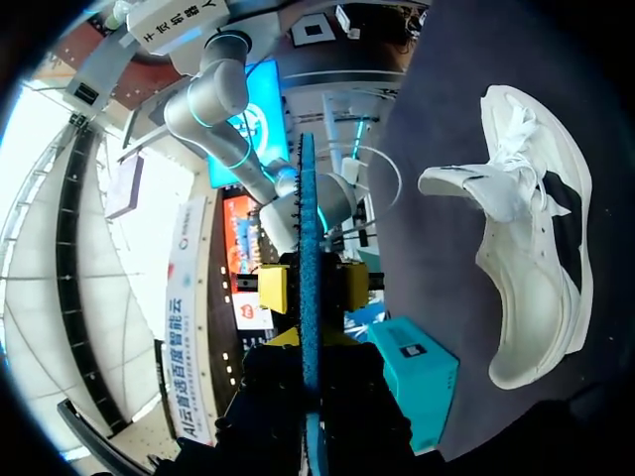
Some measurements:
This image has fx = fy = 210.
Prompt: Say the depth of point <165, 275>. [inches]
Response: approximately 183.4 in

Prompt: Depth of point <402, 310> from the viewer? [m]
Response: approximately 0.681 m

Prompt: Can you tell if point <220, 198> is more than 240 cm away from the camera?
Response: yes

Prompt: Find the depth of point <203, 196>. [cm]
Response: approximately 500.9 cm

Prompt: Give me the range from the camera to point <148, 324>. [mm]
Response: approximately 4071 mm

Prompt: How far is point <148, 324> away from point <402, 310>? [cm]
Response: approximately 628.0 cm

